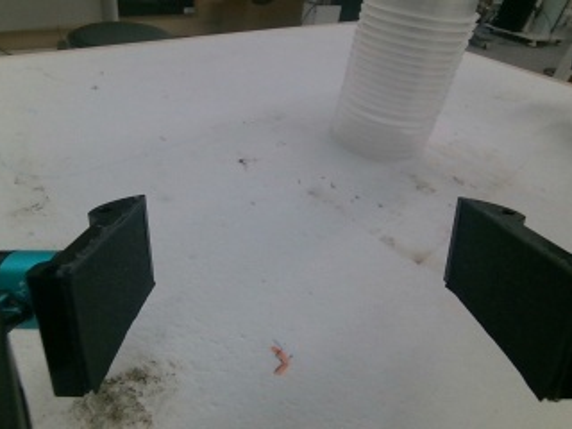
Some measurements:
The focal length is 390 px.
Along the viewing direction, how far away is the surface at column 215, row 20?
2508 mm

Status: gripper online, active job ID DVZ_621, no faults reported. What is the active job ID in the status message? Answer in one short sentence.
The active job ID is DVZ_621.

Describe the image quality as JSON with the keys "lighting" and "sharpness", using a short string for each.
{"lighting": "dim and even", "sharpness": "slightly soft"}

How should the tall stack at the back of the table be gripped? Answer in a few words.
Gently, without squeezing hard

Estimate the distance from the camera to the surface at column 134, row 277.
90 mm

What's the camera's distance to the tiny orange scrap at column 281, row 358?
141 mm

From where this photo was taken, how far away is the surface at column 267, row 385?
132 mm

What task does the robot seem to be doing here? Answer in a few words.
Unclear; perhaps picking something up

